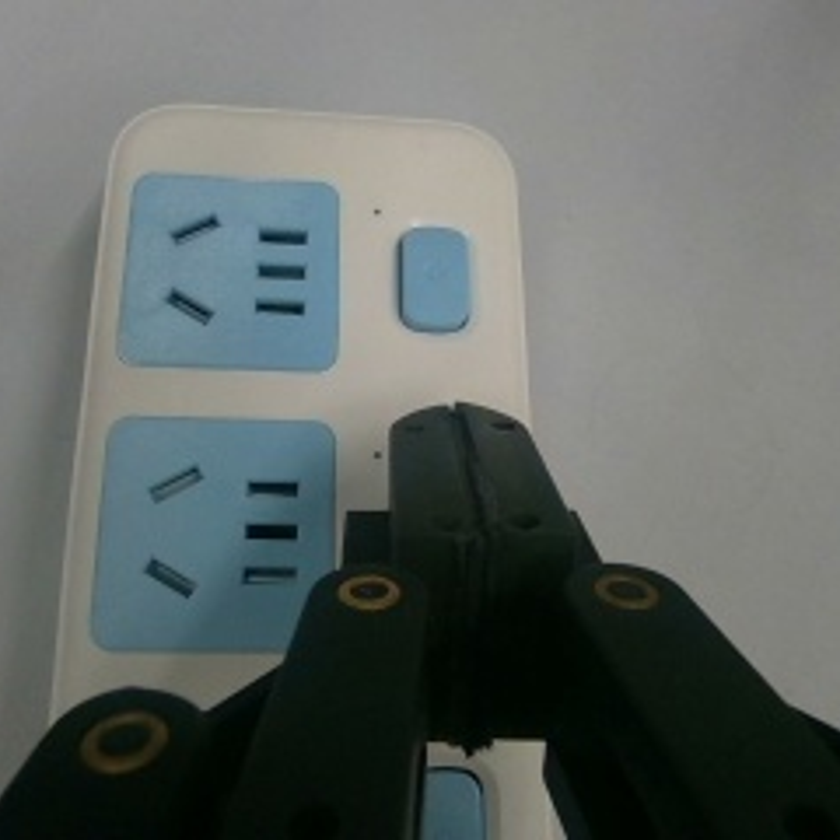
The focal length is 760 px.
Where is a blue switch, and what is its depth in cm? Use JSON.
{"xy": [435, 246], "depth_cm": 13.0}
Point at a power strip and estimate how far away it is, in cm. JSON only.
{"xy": [306, 288], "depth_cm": 12.6}
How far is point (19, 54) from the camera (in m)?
0.17
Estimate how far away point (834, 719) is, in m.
0.14
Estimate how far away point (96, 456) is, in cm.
11.7
